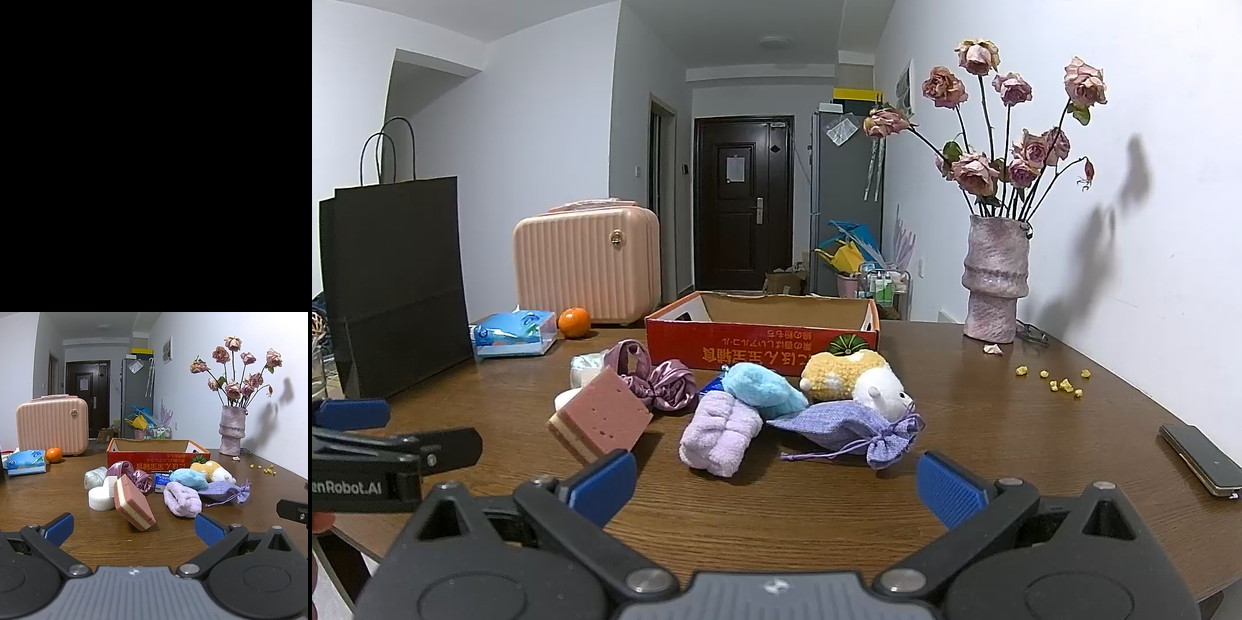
depth reading for point column 93, row 408: 4.7 m.
which farther the pink sponge at column 134, row 503 or point column 10, row 380: Point column 10, row 380.
point column 182, row 386 distance from lens: 2.0 m.
camera distance point column 100, row 395 minus point column 140, row 469: 4.1 m.
